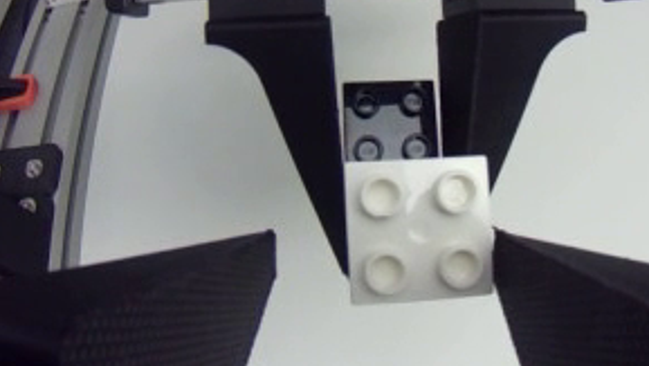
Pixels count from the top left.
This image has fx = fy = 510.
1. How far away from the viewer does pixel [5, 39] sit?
About 1413 mm.
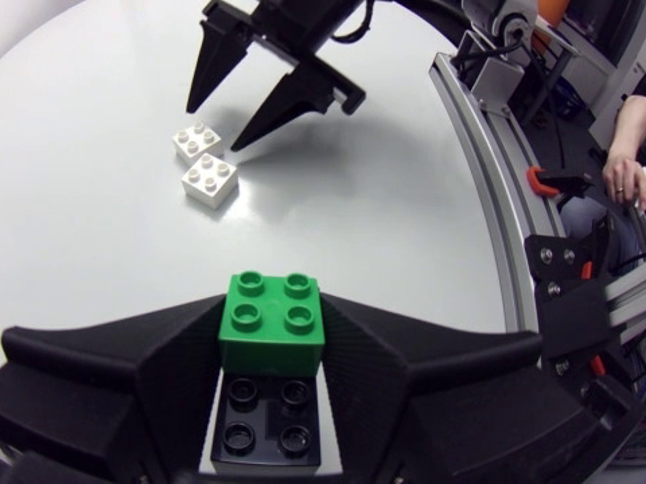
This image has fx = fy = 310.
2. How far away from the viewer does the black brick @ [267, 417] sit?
About 80 mm.
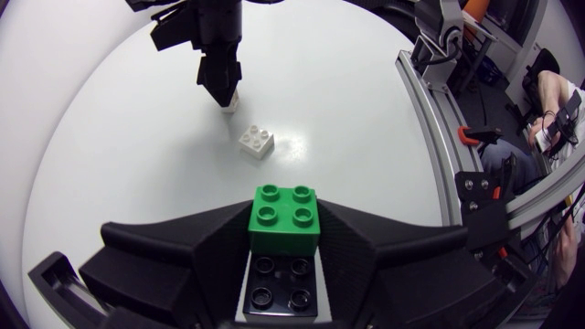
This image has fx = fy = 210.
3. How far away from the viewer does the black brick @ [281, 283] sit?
About 78 mm.
